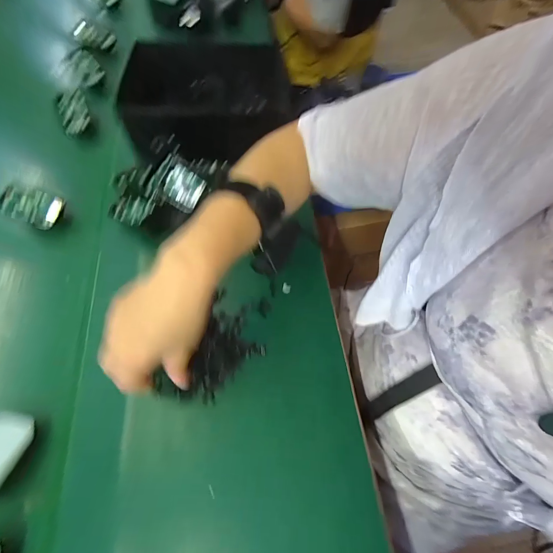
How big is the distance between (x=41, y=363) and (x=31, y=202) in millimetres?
213

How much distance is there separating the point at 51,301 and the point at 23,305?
2.8 cm

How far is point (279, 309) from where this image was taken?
464 millimetres

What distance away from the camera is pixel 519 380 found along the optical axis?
179mm

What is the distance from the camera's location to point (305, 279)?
1.490 feet

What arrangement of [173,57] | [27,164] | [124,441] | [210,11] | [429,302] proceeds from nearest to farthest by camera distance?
1. [429,302]
2. [124,441]
3. [173,57]
4. [210,11]
5. [27,164]

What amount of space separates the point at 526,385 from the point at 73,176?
5.897 feet

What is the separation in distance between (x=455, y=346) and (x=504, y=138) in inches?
5.88

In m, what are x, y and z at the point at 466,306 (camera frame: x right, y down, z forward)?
(0.146, 0.024, 0.209)

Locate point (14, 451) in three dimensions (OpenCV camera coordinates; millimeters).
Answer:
(-238, 162, 269)

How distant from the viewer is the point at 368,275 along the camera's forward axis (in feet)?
3.349

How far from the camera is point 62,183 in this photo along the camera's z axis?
57.26 inches

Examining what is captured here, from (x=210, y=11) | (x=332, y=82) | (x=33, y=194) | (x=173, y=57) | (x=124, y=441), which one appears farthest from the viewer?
(x=332, y=82)

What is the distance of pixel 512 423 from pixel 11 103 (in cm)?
177.8

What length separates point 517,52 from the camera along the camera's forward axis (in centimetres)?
15.7

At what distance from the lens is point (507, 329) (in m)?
0.182

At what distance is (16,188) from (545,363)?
1.940 feet

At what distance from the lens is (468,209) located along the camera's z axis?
186mm

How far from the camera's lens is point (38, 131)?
4.366 ft

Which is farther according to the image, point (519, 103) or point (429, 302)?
point (429, 302)

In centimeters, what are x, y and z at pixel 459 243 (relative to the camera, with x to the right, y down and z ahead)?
(13.1, -2.3, 19.8)

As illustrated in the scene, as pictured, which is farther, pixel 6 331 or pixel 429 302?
pixel 6 331

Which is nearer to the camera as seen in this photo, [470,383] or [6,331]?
[470,383]
